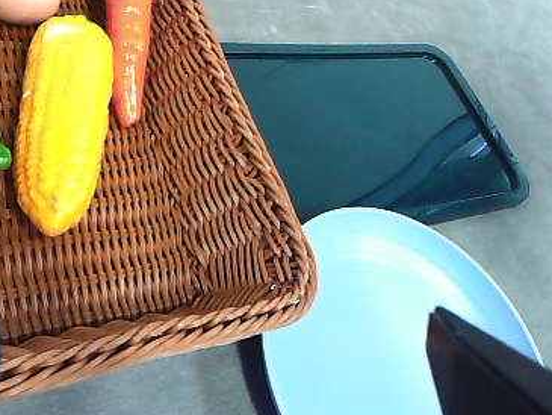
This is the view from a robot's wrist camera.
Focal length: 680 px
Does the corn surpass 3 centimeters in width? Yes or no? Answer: yes
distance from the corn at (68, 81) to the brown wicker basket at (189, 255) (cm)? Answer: 11.7 centimeters
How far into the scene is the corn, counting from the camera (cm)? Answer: 35.9 centimeters
